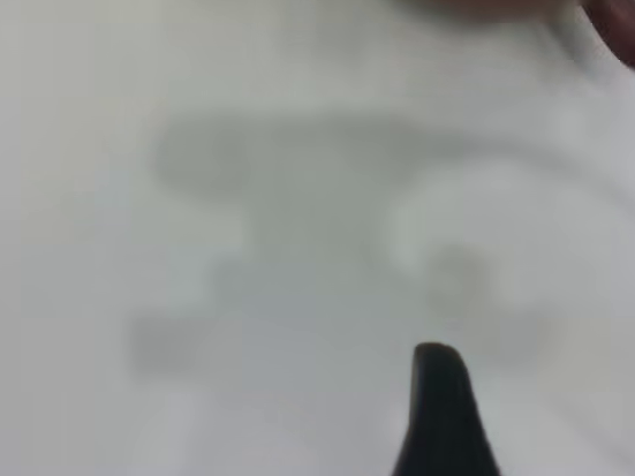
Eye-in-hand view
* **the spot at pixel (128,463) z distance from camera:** 0.271 m.
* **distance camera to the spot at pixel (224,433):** 0.271 m.
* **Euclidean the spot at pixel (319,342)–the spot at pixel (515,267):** 0.078 m.
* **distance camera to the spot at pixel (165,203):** 0.250 m.
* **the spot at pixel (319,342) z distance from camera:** 0.265 m.
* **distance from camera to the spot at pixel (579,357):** 0.273 m.
